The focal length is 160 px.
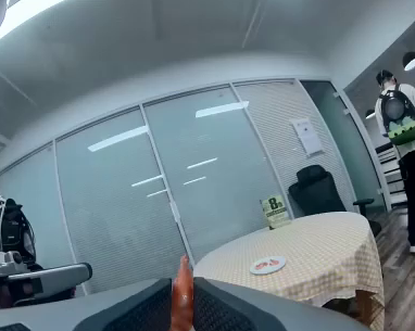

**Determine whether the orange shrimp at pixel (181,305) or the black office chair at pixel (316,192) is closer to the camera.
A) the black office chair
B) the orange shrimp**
B

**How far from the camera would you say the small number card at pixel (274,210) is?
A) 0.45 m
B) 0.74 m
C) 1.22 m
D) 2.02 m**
C

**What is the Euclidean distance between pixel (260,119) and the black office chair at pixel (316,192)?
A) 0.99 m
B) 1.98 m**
A

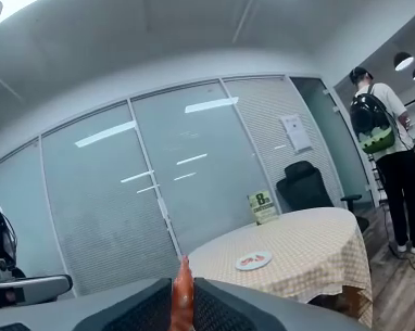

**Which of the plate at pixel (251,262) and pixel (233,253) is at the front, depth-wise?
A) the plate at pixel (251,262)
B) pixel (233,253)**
A

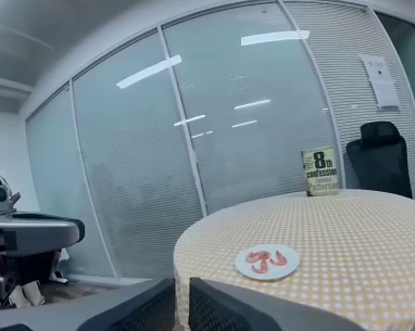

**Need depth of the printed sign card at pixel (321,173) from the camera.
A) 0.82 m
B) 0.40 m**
A

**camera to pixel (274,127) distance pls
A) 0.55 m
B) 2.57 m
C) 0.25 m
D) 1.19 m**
D

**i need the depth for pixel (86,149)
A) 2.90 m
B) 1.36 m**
B

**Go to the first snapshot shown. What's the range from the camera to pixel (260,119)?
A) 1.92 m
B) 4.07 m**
A

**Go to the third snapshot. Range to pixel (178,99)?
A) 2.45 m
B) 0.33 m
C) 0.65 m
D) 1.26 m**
D

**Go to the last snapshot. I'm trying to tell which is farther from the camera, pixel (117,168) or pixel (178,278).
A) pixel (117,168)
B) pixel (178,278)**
A

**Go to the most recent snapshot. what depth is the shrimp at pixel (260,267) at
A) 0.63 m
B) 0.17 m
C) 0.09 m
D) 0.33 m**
D

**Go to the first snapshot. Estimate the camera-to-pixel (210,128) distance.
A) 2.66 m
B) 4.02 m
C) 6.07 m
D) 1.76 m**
D

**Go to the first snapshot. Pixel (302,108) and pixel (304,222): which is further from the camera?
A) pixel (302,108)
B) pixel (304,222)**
A

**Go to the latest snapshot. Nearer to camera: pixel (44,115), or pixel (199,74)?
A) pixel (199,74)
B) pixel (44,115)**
A

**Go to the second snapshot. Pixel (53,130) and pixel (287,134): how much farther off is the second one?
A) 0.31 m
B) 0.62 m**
B

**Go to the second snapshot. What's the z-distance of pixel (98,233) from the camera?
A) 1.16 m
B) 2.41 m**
A

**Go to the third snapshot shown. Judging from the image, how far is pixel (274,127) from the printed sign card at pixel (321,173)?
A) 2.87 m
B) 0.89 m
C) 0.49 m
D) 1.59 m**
C

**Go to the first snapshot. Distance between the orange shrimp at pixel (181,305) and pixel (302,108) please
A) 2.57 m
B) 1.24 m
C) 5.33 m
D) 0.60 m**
A

